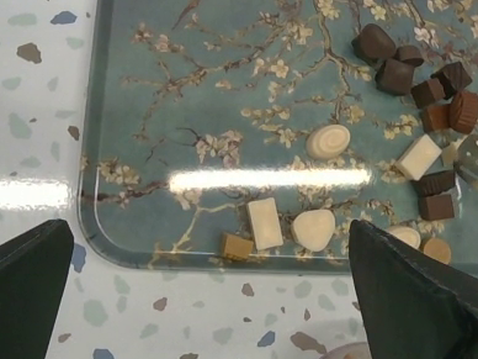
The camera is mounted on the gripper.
What's the camera depth reading for the chocolate at [425, 93]?
A. 26.3 inches
B. 16.1 inches
C. 43.2 inches
Answer:
B. 16.1 inches
How much further along its pointing direction must the tool tip go to reach the level of the blossom-patterned tray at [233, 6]?
A. 5.0 inches
B. 11.0 inches
Answer:
B. 11.0 inches
